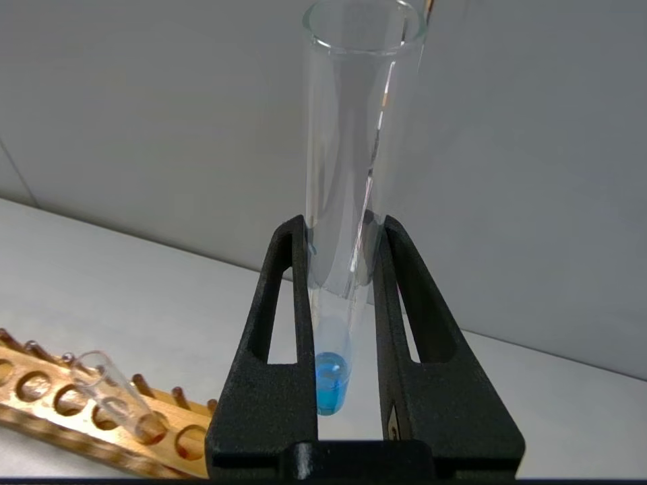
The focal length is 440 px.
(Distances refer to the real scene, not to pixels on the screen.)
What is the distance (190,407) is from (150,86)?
246 millimetres

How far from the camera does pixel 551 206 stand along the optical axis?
315 millimetres

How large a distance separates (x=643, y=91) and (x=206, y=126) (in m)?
0.288

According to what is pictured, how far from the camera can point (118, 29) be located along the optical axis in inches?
12.11

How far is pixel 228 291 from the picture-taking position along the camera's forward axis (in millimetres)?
457

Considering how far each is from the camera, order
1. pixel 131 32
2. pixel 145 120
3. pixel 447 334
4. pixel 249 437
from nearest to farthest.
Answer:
pixel 249 437
pixel 447 334
pixel 131 32
pixel 145 120

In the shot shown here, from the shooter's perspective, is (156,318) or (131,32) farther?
(156,318)

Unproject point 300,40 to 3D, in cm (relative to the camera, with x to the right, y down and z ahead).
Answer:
(-1.5, -12.8, 27.8)

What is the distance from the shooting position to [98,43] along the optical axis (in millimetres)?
321

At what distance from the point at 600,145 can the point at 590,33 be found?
70 millimetres

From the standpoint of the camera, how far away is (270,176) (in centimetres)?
37.0

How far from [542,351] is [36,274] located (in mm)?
527

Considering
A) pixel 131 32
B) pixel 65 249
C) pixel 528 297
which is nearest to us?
pixel 131 32

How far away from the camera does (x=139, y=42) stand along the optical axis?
31.0cm

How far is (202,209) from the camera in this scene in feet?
1.403

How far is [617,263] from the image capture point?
33.6 cm

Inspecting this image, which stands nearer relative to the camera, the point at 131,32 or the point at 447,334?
the point at 447,334

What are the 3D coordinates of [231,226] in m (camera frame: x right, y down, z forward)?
(-0.092, -0.016, 0.434)

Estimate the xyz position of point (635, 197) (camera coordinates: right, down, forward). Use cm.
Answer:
(20.2, -2.9, 29.2)

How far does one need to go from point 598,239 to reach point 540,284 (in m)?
0.063

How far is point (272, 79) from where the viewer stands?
11.94 inches

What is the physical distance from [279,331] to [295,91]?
231 mm

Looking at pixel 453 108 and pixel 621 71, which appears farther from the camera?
pixel 453 108
